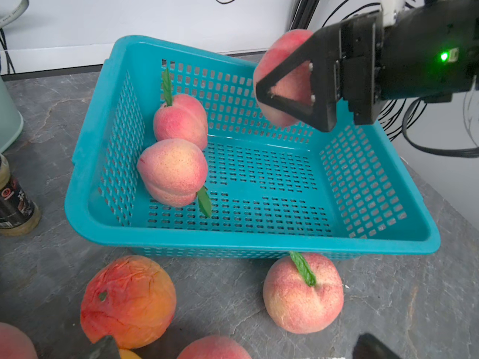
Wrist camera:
> When swapping the leaf-down peach at x=173, y=170 and the leafy pink peach at x=303, y=293, which object travels toward the left of the frame: the leaf-down peach at x=173, y=170 or the leafy pink peach at x=303, y=293?
the leafy pink peach
> Suppose the image were accidentally flipped horizontally. Would the leaf-down peach at x=173, y=170 then show up to the right or left of the leafy pink peach at x=303, y=293?
right
